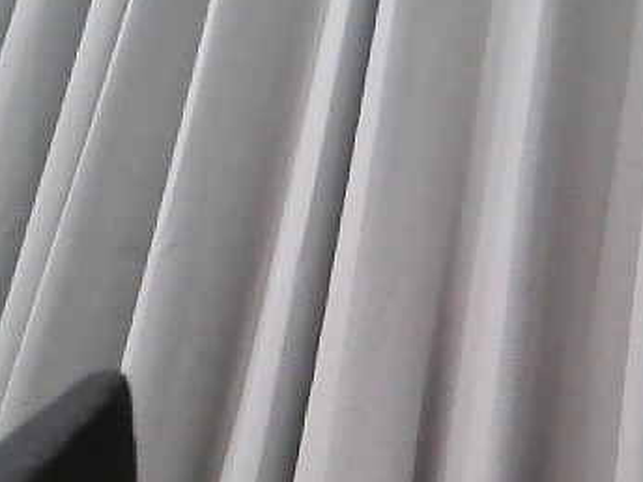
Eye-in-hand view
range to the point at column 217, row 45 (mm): 797
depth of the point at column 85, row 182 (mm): 824
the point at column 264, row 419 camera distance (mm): 702
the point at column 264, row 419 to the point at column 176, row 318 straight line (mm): 120
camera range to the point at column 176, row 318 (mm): 766
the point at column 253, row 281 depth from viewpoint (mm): 800
